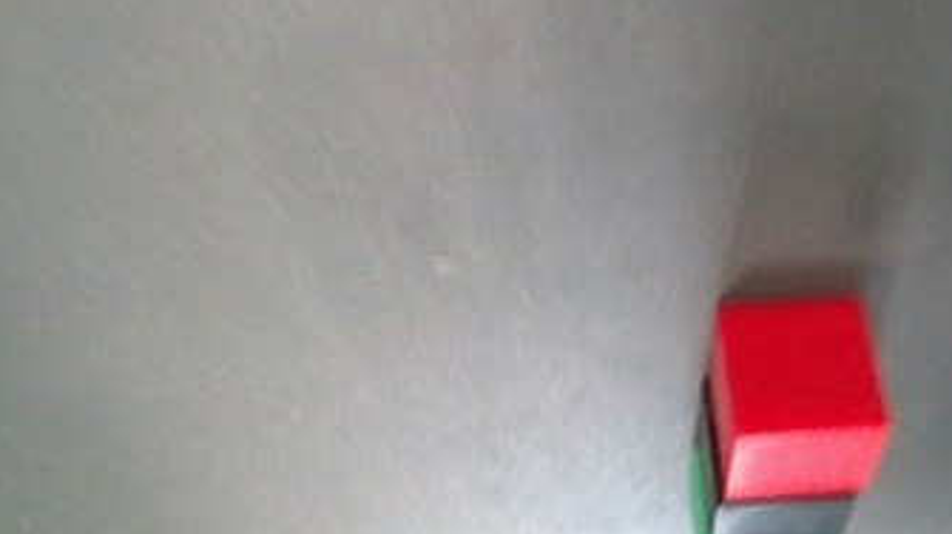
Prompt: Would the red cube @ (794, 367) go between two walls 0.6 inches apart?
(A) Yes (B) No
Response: B

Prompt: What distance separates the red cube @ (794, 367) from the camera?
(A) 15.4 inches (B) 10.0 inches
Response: B

